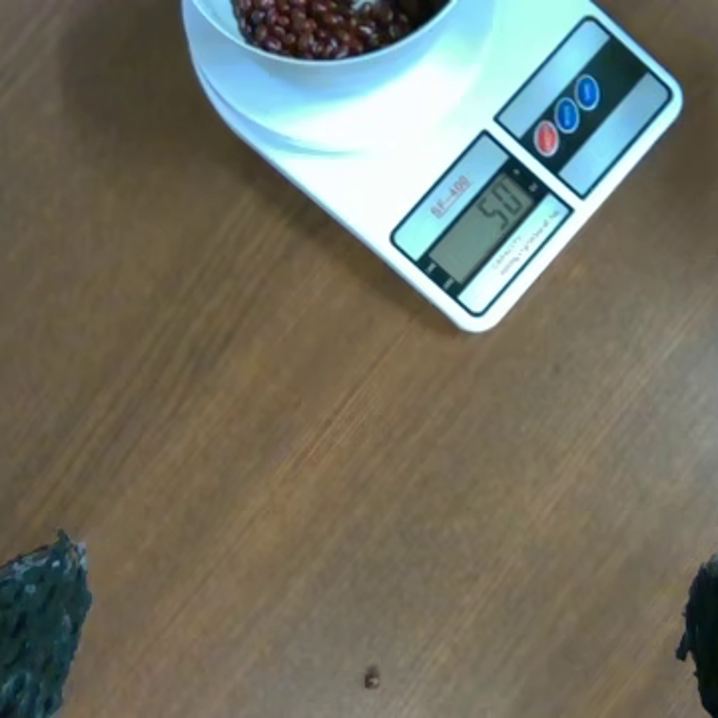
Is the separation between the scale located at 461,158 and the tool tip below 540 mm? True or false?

True.

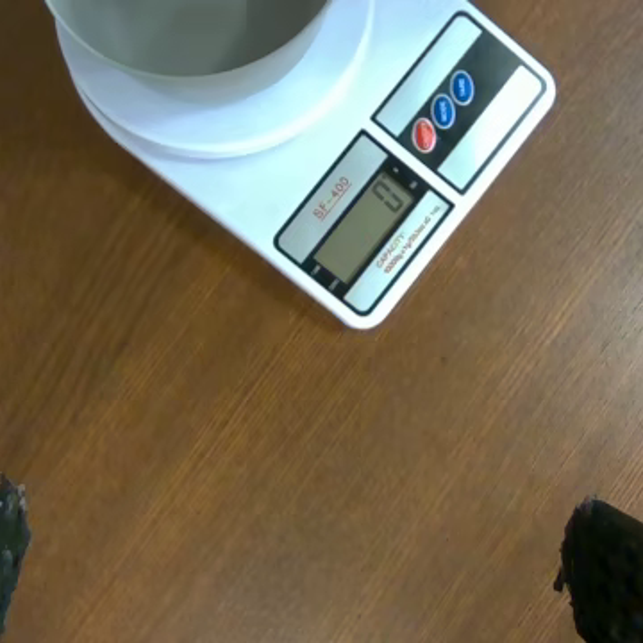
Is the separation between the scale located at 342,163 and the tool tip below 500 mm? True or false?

True.

